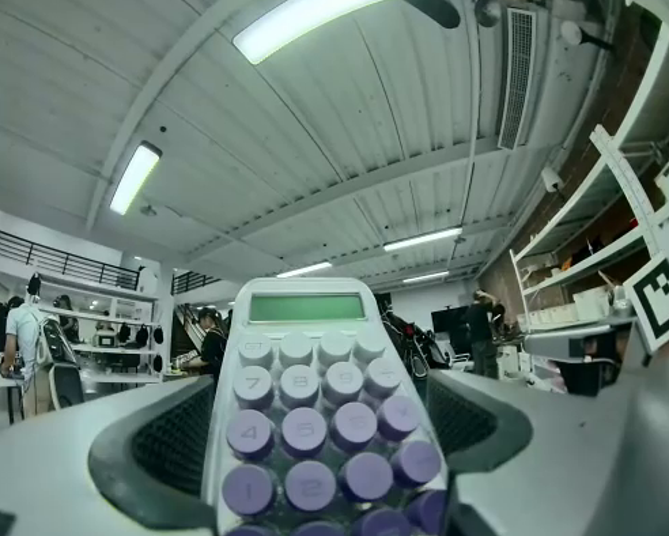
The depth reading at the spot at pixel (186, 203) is 2.26 m.
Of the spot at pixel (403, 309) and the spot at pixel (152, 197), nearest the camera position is the spot at pixel (152, 197).
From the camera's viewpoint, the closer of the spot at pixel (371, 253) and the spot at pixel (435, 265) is the spot at pixel (371, 253).
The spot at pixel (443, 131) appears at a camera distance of 1.67 m.
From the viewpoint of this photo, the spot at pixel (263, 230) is 2.79 m away.
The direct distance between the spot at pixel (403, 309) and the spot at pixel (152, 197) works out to 5.82 m.
